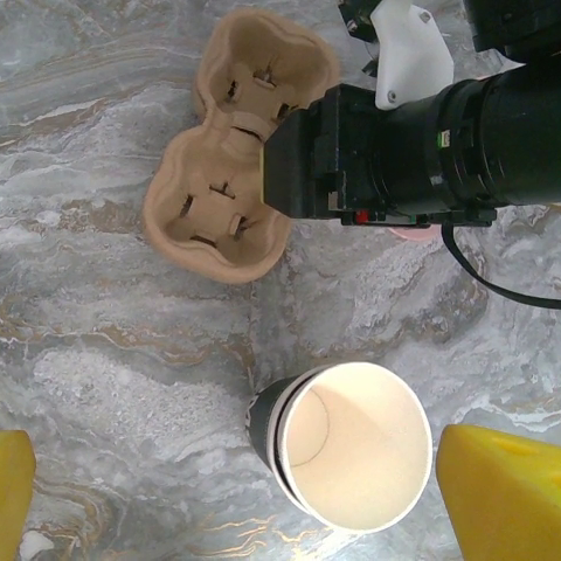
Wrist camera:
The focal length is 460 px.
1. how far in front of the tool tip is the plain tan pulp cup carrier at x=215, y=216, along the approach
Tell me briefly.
Looks like 11.2in.
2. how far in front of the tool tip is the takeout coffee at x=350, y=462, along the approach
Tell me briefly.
Looks like 6.2in.
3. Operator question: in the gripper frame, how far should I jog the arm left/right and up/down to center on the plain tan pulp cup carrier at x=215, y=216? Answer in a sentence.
The gripper should go 0.5in to the left and 1.6in down.
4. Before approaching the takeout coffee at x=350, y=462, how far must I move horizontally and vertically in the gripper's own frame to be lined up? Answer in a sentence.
In the gripper's frame, pointing the fingers straight at the takeout coffee at x=350, y=462 calls for a shift of 3.1in to the right and 6.7in down.
